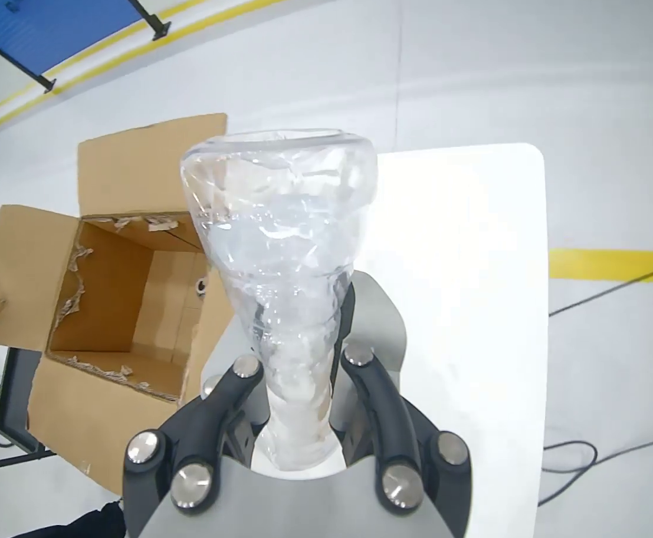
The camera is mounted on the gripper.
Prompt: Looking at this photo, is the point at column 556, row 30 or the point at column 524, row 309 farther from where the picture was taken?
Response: the point at column 556, row 30

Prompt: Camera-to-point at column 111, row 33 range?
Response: 1.949 meters

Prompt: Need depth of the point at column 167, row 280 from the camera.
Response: 0.552 meters

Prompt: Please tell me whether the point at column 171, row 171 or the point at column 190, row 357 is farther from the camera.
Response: the point at column 171, row 171

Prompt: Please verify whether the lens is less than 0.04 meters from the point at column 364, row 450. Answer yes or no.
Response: no

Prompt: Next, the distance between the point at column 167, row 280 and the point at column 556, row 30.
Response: 1.709 meters

